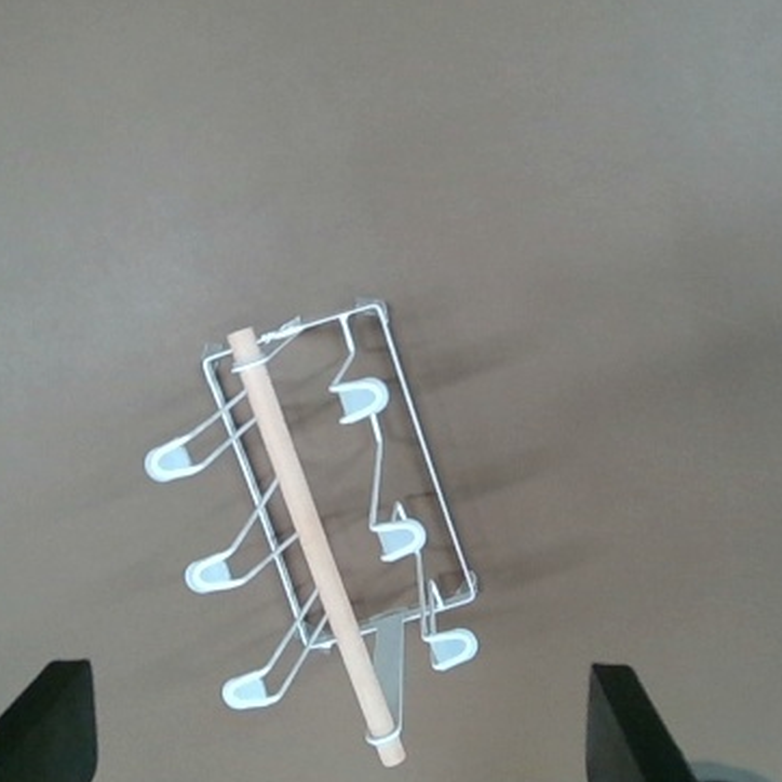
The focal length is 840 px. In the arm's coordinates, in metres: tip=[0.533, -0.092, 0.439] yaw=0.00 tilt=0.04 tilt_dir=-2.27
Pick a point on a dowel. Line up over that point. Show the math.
Dowel: pixel (253, 376)
Spot straight below the gripper: (394, 413)
Offset right in the picture ≈ -0.066 m
Offset up in the picture ≈ 0.043 m
Picture right, in the arm's axes = (cos(yaw), sin(yaw)) = (cos(0.00), sin(0.00)) = (1.000, 0.000)
Picture up, in the arm's axes = (-sin(yaw), cos(yaw)) = (0.000, 1.000)
Move = offset right × picture right + offset up × picture up = -0.066 × (1.000, 0.000) + 0.043 × (0.000, 1.000) = (-0.066, 0.043) m
Target = tip + move = (0.533, -0.092) + (-0.066, 0.043) = (0.467, -0.049) m
Distance to move = √((-0.066)² + 0.043²) = 0.079 m
Lined up already (within 0.02 m)? 0.079 ≥ 0.02, so no
